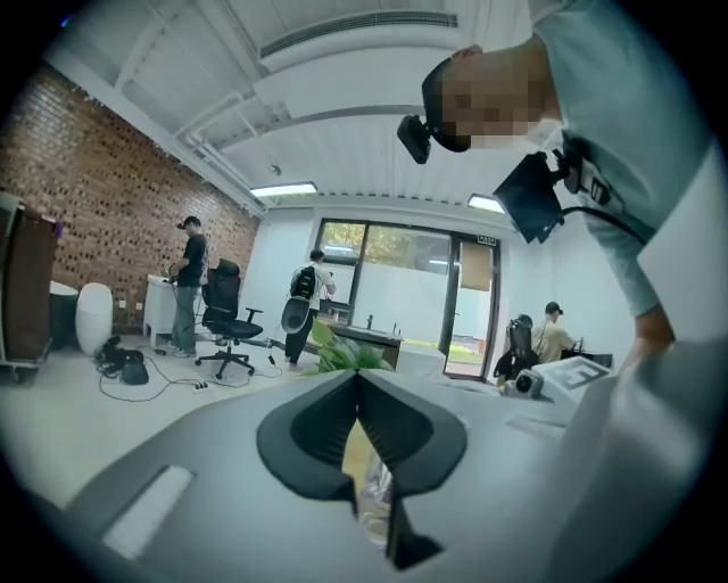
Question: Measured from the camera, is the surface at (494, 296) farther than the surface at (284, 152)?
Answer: yes

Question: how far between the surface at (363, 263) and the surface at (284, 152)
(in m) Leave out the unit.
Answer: 2.28

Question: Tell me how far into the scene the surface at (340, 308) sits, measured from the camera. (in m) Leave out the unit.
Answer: 3.17

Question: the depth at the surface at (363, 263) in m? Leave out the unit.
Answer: 3.25

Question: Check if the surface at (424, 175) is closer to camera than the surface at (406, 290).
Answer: yes

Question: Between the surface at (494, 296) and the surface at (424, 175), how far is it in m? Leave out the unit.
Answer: 2.40

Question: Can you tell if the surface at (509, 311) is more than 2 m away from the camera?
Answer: yes

